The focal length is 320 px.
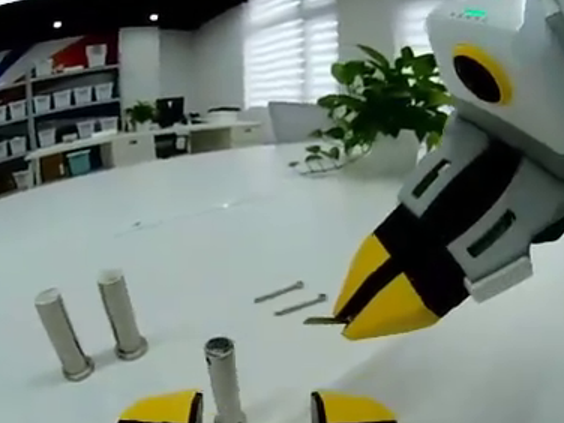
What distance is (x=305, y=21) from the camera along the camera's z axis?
316.6cm

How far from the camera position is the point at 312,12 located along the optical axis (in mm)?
3058

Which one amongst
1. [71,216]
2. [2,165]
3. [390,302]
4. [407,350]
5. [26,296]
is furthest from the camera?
[2,165]

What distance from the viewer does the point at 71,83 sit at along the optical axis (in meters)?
3.824

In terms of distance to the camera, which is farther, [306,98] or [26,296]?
[306,98]

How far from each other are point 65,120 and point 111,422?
5138mm

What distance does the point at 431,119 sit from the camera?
752mm

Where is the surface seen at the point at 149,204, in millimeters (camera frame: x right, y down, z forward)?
(-235, -16, 534)

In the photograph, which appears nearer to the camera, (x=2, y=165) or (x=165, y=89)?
(x=2, y=165)

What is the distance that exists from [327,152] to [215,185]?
270mm

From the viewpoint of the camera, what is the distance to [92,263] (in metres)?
0.323

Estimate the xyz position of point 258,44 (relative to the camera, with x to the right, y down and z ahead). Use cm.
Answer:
(-25.4, -225.1, 383.7)

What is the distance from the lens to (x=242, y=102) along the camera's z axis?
434.7cm

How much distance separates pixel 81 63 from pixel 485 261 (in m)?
5.599

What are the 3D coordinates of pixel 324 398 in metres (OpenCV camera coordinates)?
(0.015, 0.061, 0.091)

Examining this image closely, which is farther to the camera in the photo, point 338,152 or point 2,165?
point 2,165

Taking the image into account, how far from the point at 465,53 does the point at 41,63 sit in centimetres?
545.8

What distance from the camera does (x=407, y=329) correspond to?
129 millimetres

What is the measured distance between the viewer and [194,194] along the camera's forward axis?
592 mm

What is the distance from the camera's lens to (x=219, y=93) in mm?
4733

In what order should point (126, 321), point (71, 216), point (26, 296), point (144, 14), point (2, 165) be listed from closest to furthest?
point (126, 321), point (26, 296), point (71, 216), point (2, 165), point (144, 14)

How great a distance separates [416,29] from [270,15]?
81.97 inches

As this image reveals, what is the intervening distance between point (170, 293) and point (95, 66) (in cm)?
511.6
